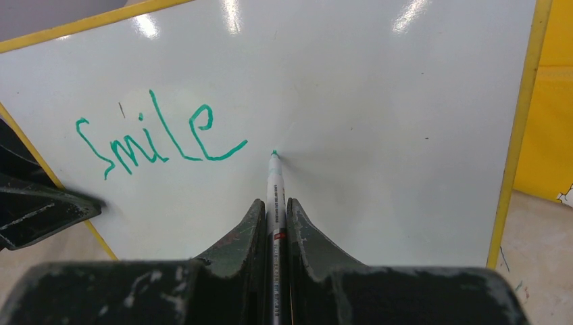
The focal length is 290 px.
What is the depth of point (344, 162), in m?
0.191
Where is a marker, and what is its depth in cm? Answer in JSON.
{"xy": [277, 301], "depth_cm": 9.0}
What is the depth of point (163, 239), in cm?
27.0
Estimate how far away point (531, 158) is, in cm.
26.8
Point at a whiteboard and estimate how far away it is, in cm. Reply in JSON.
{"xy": [369, 86], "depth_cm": 16.2}
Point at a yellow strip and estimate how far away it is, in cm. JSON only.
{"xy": [534, 34], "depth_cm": 13.5}
